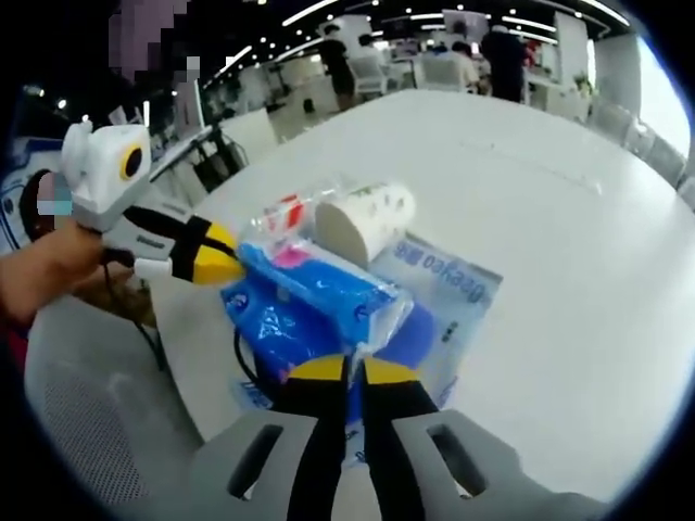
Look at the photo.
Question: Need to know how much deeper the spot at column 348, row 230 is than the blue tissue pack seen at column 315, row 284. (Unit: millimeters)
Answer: 26 mm.

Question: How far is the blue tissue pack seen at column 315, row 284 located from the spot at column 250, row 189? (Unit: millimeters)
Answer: They're about 355 mm apart.

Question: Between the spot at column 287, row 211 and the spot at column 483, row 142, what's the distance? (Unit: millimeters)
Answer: I get 396 mm.

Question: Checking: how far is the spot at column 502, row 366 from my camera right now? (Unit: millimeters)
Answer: Roughly 132 mm from the viewpoint.

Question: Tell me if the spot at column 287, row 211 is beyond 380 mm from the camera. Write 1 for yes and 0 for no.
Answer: 0

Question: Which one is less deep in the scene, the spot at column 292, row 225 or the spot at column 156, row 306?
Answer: The spot at column 292, row 225, I think.

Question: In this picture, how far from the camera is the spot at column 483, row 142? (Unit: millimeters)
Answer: Roughly 362 mm from the viewpoint.

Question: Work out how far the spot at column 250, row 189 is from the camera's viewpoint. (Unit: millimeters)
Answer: It's 423 mm away.

